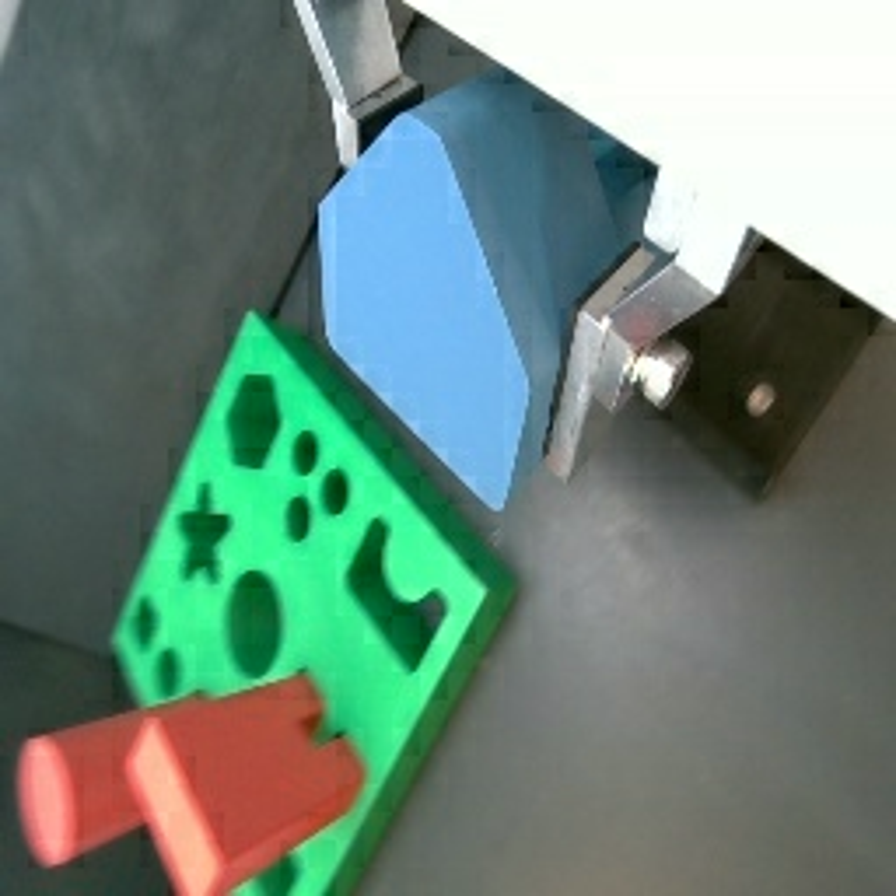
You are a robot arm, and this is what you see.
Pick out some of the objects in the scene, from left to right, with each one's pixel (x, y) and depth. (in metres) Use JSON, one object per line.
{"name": "red block", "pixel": [75, 796], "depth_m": 0.277}
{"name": "red block", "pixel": [225, 789], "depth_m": 0.244}
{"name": "green shape sorting board", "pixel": [295, 533], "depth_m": 0.358}

